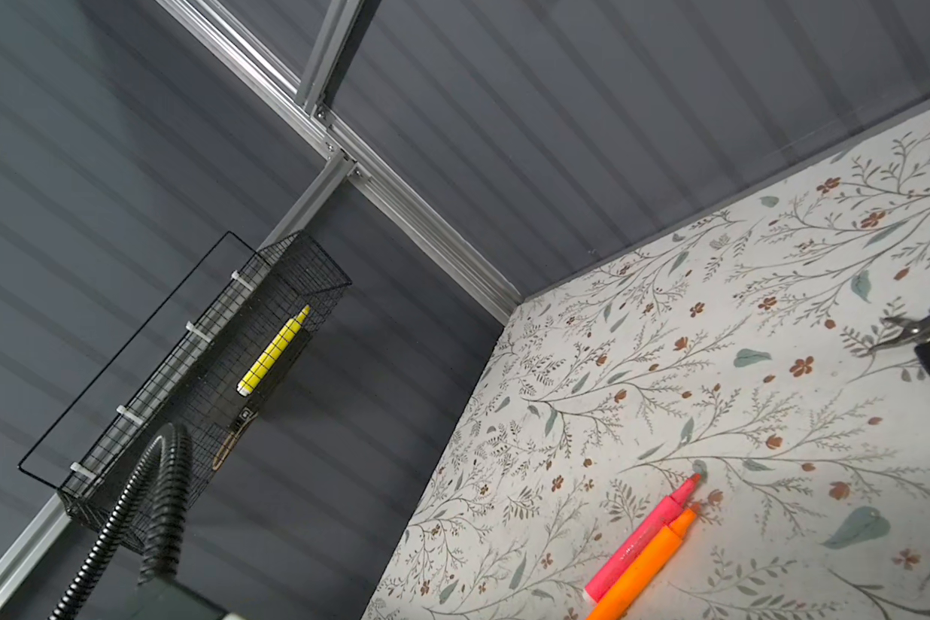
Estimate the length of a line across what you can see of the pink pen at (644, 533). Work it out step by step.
Physical size ≈ 11.9 cm
Edge pixels: (588, 594), (700, 475)
Size in the image = √((700 − 588)² + (594 − 475)²) = 163 px
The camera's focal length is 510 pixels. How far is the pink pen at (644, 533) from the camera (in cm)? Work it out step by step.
Distance = focal length × physical size ÷ size in the image = 510 × 11.9 ÷ 163 = 37.2 cm
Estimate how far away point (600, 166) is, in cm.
66.0
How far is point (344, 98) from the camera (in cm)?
77.7
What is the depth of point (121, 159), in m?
0.675
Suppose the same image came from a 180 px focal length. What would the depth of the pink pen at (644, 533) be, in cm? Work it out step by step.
Distance = focal length × physical size ÷ size in the image = 180 × 11.9 ÷ 163 = 13.1 cm
